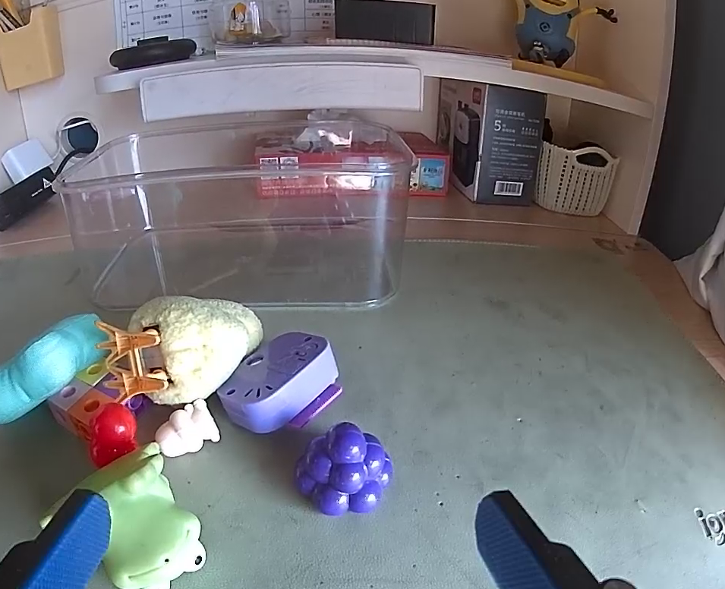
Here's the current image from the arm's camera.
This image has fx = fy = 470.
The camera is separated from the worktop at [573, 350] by 28.6 cm.
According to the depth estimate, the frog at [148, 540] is 12.7 cm from the camera.
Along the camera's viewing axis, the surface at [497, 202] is 50.8 cm out.
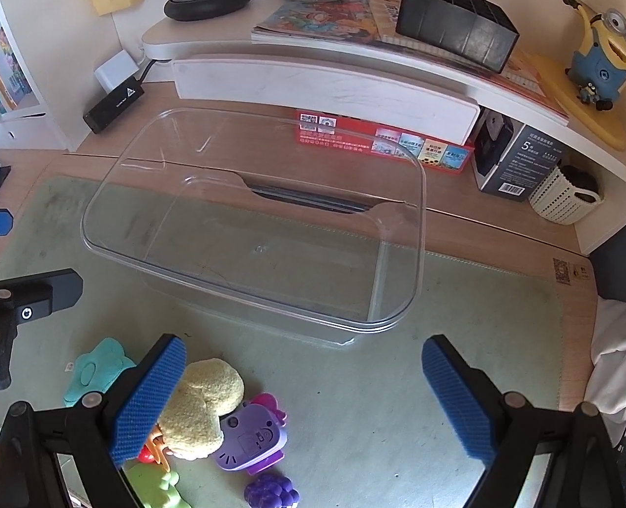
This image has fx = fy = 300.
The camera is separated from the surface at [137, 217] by 28.3 cm.
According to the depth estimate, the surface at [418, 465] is 19.5 cm from the camera.
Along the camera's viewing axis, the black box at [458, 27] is 15.0 cm out.
